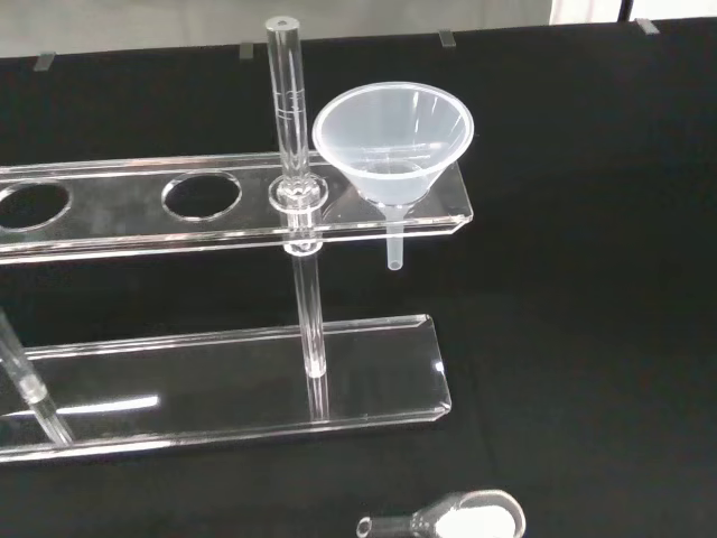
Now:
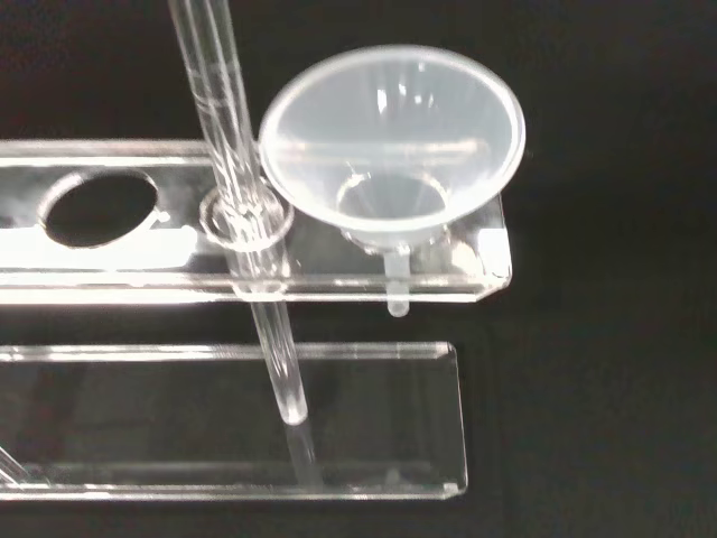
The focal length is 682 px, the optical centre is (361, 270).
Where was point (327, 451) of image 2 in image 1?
[344, 395]
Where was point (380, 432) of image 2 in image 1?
[382, 379]
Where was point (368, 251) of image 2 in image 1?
[375, 206]
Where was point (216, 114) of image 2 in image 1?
[287, 122]
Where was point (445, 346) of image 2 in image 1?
[423, 316]
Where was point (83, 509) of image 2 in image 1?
[160, 450]
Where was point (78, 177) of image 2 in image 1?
[177, 180]
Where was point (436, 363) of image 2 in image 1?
[418, 329]
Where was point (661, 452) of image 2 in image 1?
[590, 376]
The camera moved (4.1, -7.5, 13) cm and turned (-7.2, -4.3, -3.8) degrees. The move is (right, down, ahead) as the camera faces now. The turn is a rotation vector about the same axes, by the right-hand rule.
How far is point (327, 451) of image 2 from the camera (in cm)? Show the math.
In image 1: (344, 395)
Lens distortion: small
Without the rotation = (344, 395) rotated by (7.2, 4.3, 3.8) degrees = (390, 308)
Parallax in y = 308 - 451 = -143 px
Pixels from centre = 308 - 270 = 38 px
Depth = (focal length * move down - pixels from centre * move ahead) / parallax = (682 * (-7.5) - 38 * 13) / (-143) = (-5115 - 494) / (-143) = -5609 / (-143) = 39.2 cm
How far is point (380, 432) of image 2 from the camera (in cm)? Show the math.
In image 1: (382, 379)
Lens distortion: small
Without the rotation = (382, 379) rotated by (7.2, 4.3, 3.8) degrees = (429, 296)
Parallax in y = 296 - 432 = -136 px
Pixels from centre = 296 - 270 = 26 px
Depth = (focal length * move down - pixels from centre * move ahead) / parallax = (682 * (-7.5) - 26 * 13) / (-136) = (-5115 - 338) / (-136) = -5453 / (-136) = 40.1 cm
